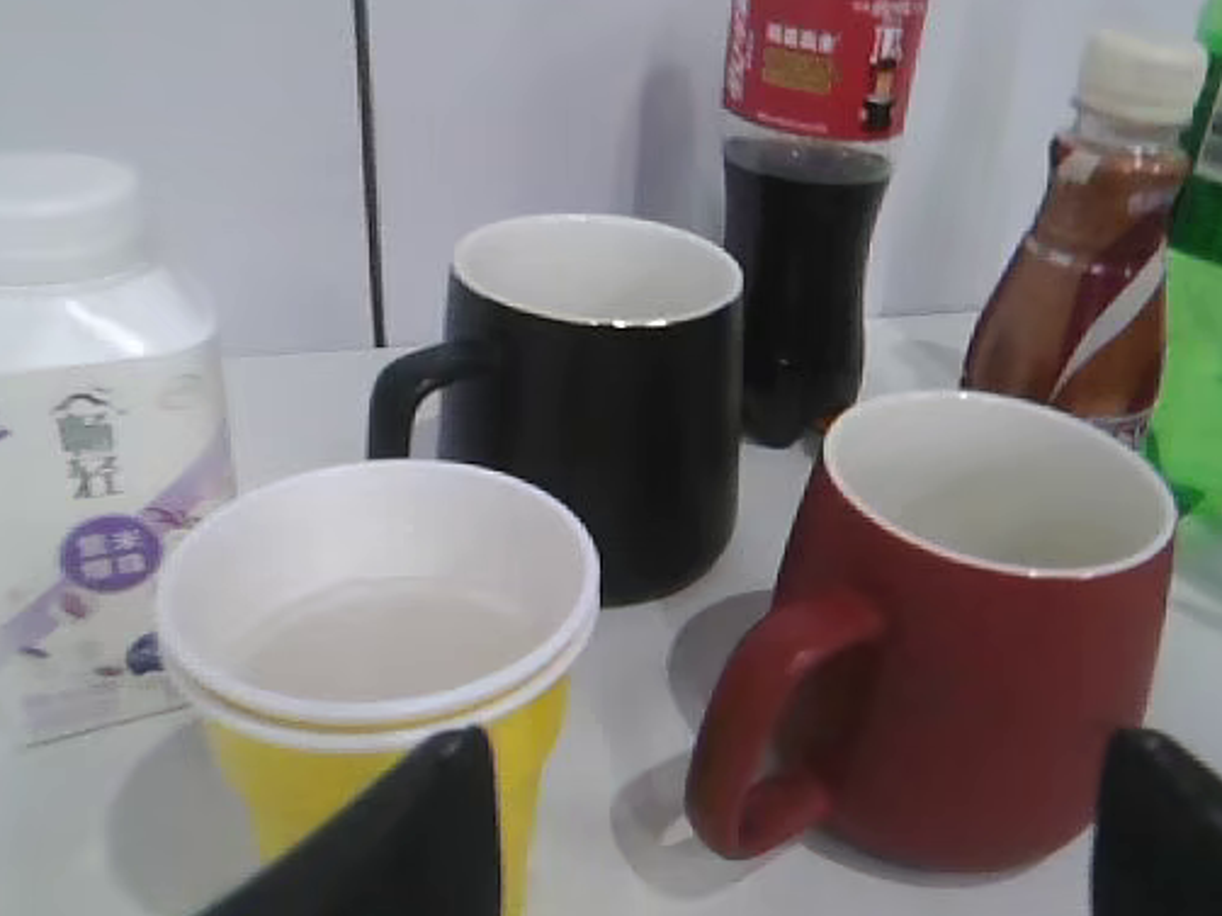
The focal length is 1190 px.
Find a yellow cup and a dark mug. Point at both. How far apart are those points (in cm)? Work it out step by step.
Yellow cup: at (304, 734), depth ≈ 18.0 cm
Dark mug: at (589, 363), depth ≈ 30.2 cm
Gap in the image plane ≈ 7.3 cm
Depth gap = 30.2 - 18.0 = 12.2 cm
Distance = √(gap in the image plane² + depth gap²) = √(7.3² + 12.2²) = 14.2 cm
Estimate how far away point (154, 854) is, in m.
0.249
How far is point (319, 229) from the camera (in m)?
0.433
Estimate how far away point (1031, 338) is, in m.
0.340
